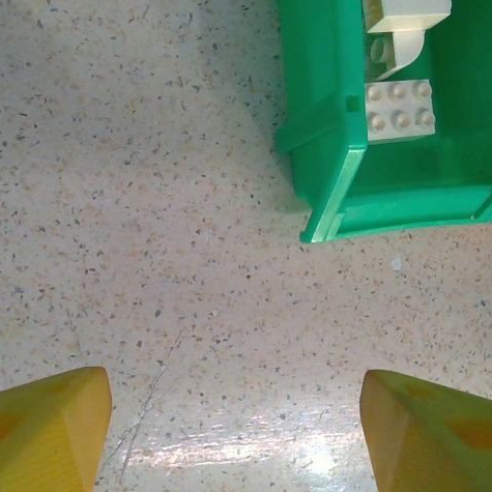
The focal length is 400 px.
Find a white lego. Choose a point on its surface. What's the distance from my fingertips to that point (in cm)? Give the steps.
Where the fingertips would meet: pixel (234, 391), depth ≈ 9.3 cm
White lego: pixel (400, 113), depth ≈ 22.4 cm
Forward = object depth - fingertip depth = 22.4 - 9.3 = 13.1 cm
Right of the fingertips ≈ 9.4 cm
Down from the fingertips ≈ -10.7 cm
Straight-line distance = √(forward² + right² + down²) = √(13.1² + 9.4² + (-10.7)²) = 19.4 cm
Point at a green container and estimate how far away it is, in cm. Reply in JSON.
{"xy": [490, 59], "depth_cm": 21.4}
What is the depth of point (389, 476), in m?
0.077
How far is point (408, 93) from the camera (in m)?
0.225
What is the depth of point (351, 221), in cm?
20.2
